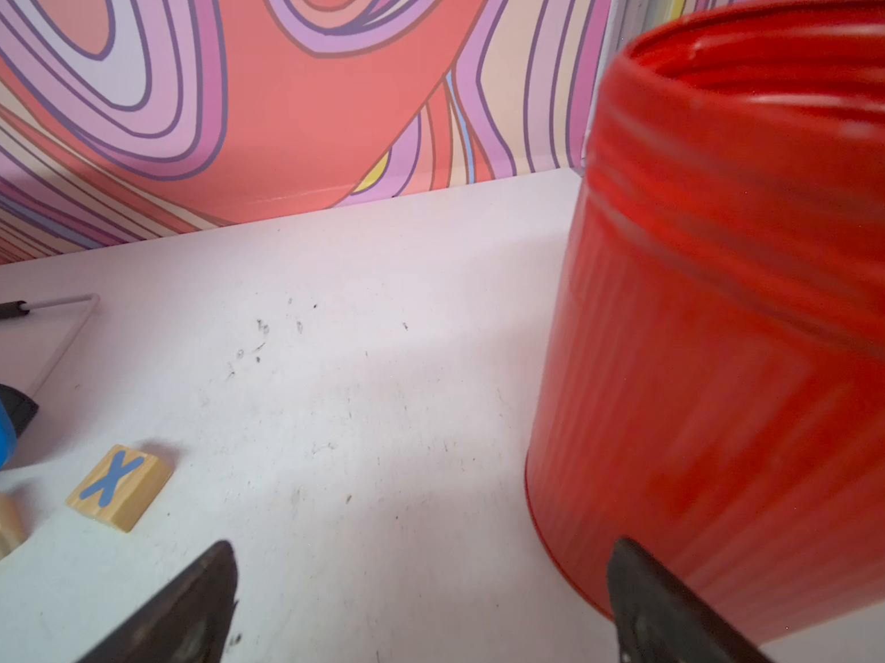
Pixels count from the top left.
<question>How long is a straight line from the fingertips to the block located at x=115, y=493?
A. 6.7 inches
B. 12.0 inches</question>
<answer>A.</answer>
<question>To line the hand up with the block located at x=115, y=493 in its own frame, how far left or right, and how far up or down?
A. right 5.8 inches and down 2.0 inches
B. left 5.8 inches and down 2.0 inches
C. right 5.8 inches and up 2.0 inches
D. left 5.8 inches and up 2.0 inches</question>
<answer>B.</answer>
